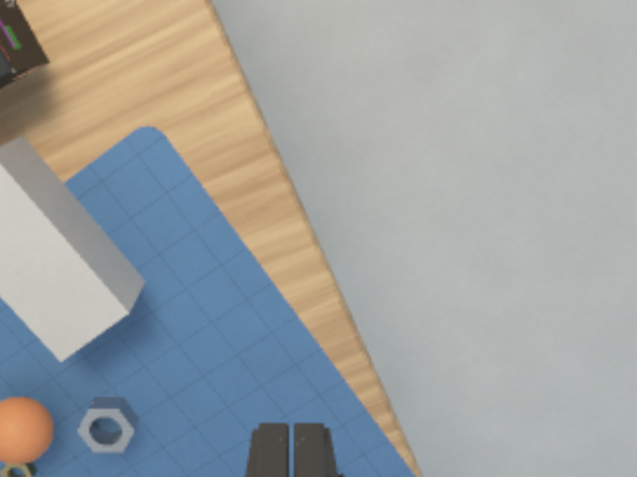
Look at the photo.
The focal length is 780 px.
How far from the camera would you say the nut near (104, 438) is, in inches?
19.4 in

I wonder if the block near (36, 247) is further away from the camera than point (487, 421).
No

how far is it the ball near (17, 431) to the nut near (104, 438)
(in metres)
0.058 m

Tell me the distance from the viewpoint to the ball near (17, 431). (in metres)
0.456 m

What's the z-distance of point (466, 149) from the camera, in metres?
1.341 m

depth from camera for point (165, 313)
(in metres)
0.481 m

